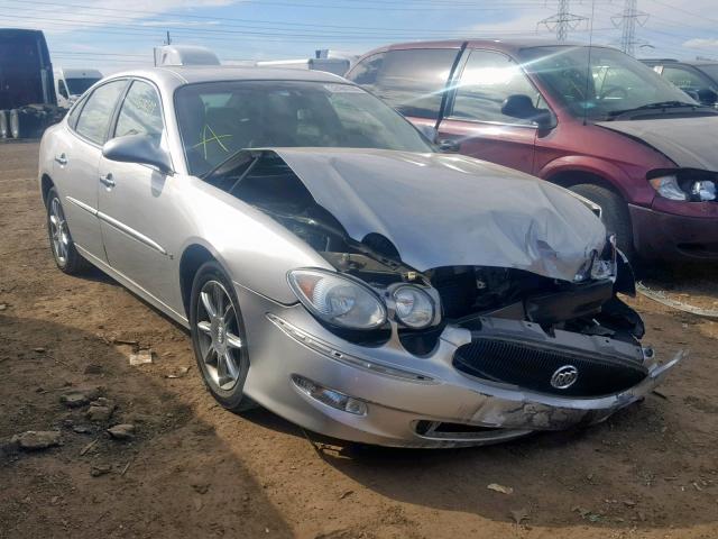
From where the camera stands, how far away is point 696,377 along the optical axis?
3.98 m

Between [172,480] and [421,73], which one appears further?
[421,73]

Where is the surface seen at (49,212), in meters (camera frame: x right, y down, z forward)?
(-2.41, -0.44, 5.93)

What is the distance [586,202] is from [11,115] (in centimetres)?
2018

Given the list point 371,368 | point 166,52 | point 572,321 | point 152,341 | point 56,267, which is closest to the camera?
point 371,368

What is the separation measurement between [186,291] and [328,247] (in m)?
0.96

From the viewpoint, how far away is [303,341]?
288 centimetres

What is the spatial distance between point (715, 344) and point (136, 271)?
3.41 metres

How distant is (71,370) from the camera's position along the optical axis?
4.02 metres

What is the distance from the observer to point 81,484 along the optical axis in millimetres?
2930

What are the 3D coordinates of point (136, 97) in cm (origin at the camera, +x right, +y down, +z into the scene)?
(-136, -105, 466)

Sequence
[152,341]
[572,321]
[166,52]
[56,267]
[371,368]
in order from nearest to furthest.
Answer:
[371,368]
[572,321]
[152,341]
[56,267]
[166,52]

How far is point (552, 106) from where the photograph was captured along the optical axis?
6.00 meters

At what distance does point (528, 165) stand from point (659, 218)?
3.90 feet

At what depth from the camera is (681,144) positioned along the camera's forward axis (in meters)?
5.45

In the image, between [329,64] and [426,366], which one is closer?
[426,366]

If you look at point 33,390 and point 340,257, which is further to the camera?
point 33,390

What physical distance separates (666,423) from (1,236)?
6.36m

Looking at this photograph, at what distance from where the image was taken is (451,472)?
3.03 meters

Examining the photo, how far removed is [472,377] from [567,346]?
465mm

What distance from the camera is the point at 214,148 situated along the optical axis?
4.07 m

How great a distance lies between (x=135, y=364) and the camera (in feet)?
13.5

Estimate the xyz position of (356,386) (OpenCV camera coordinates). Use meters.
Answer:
(-0.01, 0.43, 2.78)
